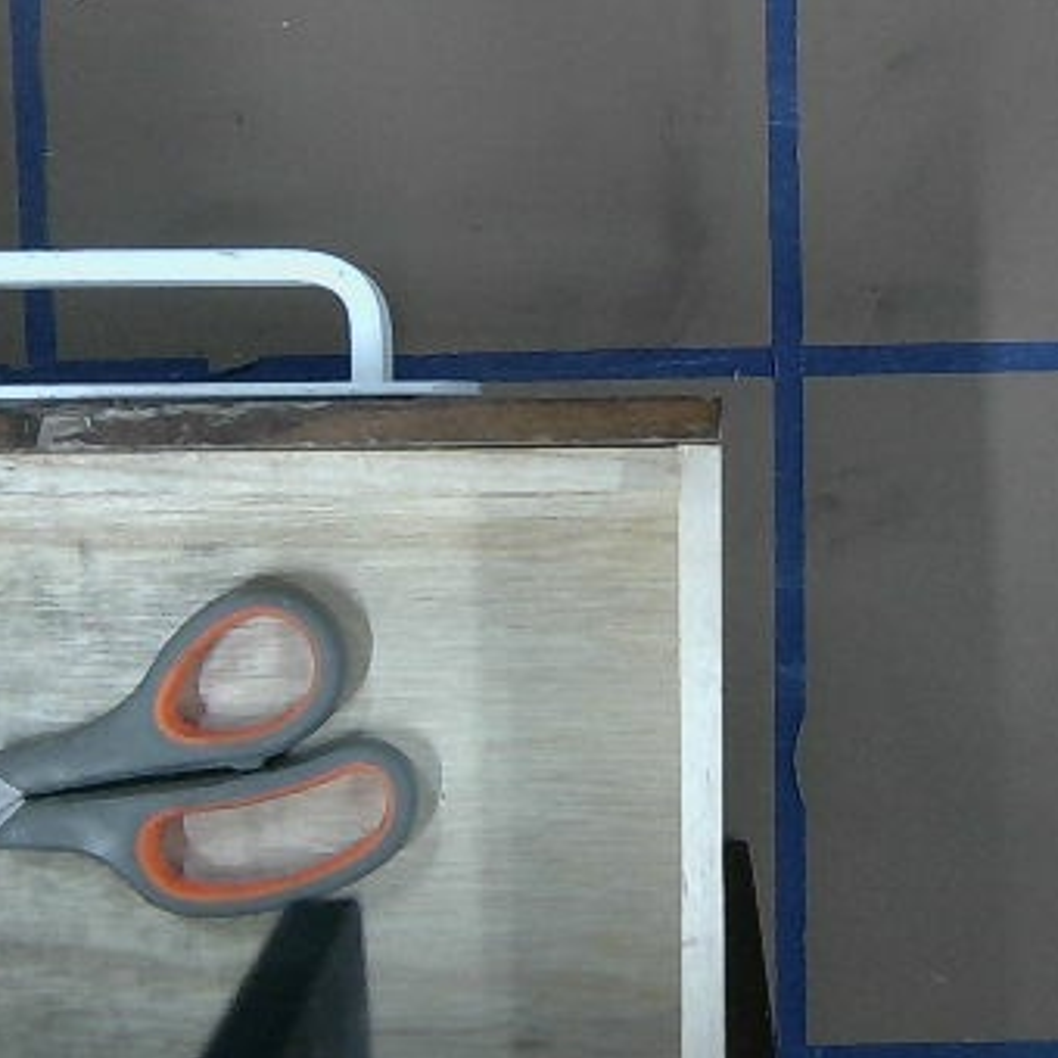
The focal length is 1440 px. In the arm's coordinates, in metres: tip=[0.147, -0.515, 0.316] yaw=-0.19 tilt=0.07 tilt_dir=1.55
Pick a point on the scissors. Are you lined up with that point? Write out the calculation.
Scissors: pixel (91, 782)
Spot straight below the gripper: (739, 537)
Error right in the image ~ -0.165 m
Error up in the image ~ -0.042 m
Image right, in the arm's axes = (cos(yaw), sin(yaw)) = (cos(-0.19), sin(-0.19)) = (0.982, -0.189)
Image up, in the arm's axes = (-sin(yaw), cos(yaw)) = (0.189, 0.982)
Move = error right * image right + error up * image up = -0.165 * (0.982, -0.189) + (-0.042) * (0.189, 0.982) = (-0.170, -0.010) m
New position = tip + move = (0.147, -0.515) + (-0.170, -0.010) = (-0.023, -0.525) m
Distance to move = sqrt((-0.170)**2 + (-0.010)**2) = 0.170 m
Lined up (within 0.02 m)? 0.170 >= 0.02, so no
